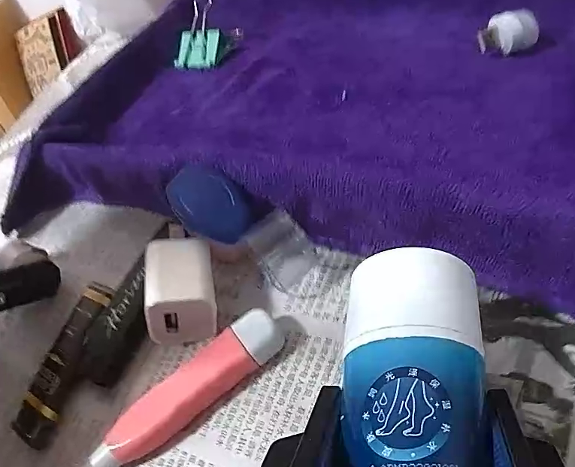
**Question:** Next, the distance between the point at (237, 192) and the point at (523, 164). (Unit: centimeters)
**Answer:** about 11.6 centimetres

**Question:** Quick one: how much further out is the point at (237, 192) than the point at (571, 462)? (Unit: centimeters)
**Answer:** about 7.0 centimetres

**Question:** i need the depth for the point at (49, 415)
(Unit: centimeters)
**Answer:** about 16.7 centimetres

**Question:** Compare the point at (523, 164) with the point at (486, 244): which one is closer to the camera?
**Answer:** the point at (486, 244)

